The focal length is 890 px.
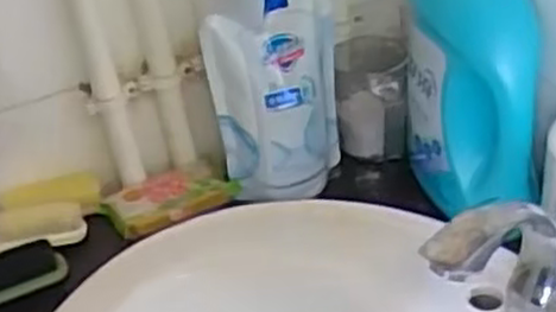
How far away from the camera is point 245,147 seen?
31.29 inches

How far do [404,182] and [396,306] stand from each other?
16.8cm

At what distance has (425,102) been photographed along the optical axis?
75.5 centimetres

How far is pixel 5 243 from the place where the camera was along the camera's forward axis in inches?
31.29

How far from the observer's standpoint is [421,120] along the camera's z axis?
778 millimetres

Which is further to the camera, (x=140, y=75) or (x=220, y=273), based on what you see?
(x=140, y=75)

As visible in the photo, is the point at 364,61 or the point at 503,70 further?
the point at 364,61

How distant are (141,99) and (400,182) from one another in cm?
25.8

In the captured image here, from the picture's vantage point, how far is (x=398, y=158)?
2.796ft

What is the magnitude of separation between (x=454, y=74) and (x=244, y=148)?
0.20 m

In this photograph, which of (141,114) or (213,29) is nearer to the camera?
(213,29)

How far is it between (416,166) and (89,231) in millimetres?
313

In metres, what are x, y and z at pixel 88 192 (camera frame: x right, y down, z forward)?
(-0.179, 0.035, 0.844)

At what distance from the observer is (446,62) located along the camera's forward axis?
71.7 centimetres

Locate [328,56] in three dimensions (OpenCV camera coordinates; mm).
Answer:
(45, -88, 788)

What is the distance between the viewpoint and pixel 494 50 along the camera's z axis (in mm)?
705

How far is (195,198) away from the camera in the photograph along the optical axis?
2.680 ft

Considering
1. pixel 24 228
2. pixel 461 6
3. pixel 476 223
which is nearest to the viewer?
pixel 476 223

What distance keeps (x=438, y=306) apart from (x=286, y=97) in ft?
0.72

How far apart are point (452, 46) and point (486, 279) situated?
0.612 ft

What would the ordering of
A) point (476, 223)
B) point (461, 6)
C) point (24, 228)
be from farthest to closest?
point (24, 228) > point (461, 6) > point (476, 223)

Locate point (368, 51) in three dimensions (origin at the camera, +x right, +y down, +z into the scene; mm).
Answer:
(87, -100, 852)

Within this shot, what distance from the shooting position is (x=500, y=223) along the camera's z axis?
1.743ft
